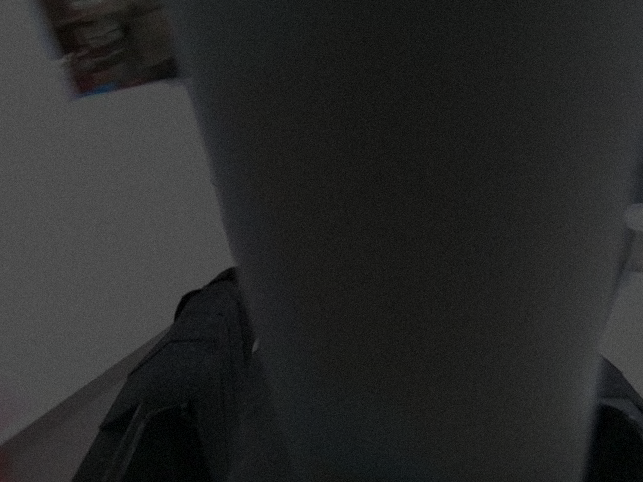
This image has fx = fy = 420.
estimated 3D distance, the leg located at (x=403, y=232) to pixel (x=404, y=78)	1.5 cm
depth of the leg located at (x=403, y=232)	4.3 cm
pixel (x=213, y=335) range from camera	7.1 cm
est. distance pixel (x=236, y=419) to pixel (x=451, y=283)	4.9 cm
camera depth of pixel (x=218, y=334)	7.2 cm
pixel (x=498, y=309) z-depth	4.8 cm
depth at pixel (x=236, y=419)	7.4 cm
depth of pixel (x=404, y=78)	3.6 cm
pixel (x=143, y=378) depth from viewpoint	6.2 cm
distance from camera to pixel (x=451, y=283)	4.5 cm
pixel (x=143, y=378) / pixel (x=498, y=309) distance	5.2 cm
